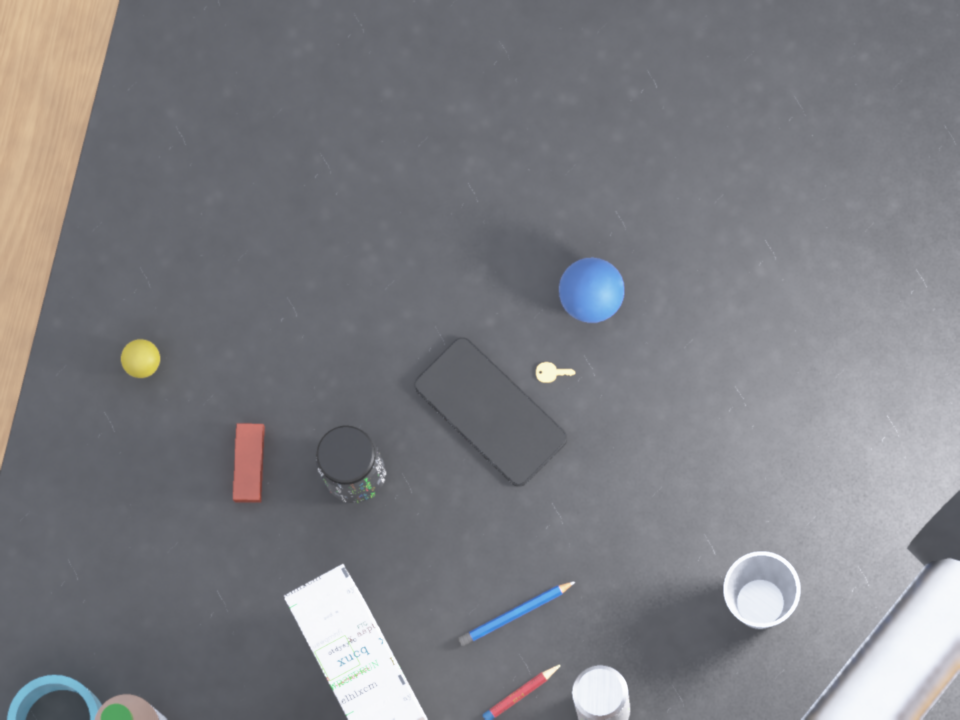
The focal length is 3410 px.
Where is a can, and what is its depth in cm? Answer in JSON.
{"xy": [601, 695], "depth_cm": 329.1}
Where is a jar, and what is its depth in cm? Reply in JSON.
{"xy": [350, 464], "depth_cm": 339.0}
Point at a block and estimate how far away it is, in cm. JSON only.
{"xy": [248, 463], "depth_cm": 348.7}
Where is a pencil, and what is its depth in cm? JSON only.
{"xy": [519, 694], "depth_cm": 342.2}
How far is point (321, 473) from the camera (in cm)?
340.9
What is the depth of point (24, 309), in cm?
419.0
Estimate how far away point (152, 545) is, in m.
3.49
